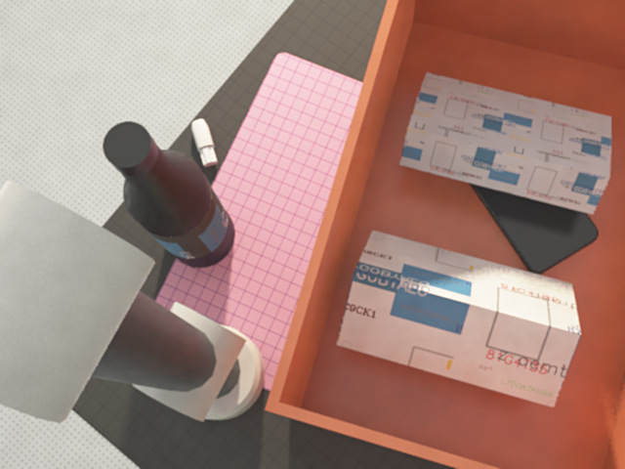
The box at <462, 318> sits 585mm from the camera.
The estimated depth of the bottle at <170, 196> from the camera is 552mm.
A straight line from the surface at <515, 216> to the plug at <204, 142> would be 279mm long.
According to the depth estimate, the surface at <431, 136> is 645mm from the camera.
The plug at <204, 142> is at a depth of 724mm.
